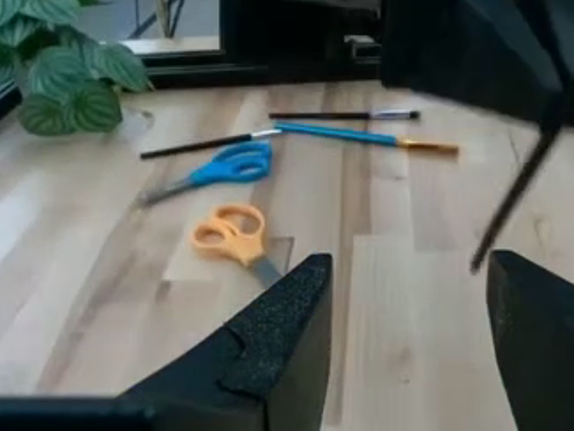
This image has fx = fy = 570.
Is the blue scissors at (241, 163) located on the left relative to the gripper in this image? Write 1 for yes and 0 for no.
1
Given the gripper's current pointing direction, how far ahead of the fingertips is the blue scissors at (241, 163)? I need it in metres. Round it.
About 0.38 meters.
